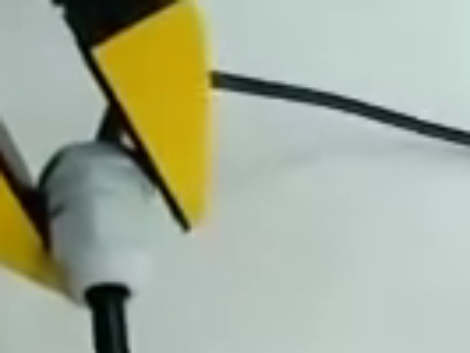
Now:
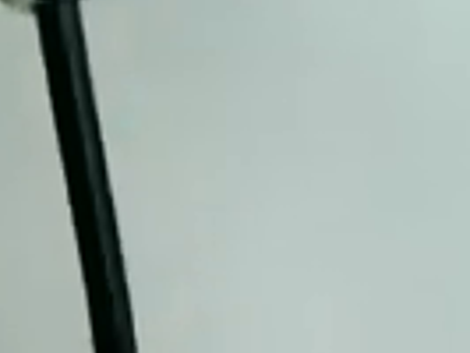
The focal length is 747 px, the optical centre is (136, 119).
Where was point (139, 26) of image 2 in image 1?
[203, 293]
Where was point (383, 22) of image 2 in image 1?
[426, 265]
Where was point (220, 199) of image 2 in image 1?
out of view
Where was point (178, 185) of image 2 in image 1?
out of view
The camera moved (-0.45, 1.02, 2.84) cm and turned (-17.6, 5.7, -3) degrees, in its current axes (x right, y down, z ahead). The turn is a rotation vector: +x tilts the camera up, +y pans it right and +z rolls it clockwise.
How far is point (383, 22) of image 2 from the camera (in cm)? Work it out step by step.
Match in image 1: (426, 265)
Lens distortion: too large to triangulate
Depth: about 24.9 cm
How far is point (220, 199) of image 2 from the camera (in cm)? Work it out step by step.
Match in image 1: out of view, so can't triangulate
Depth: about 21.1 cm
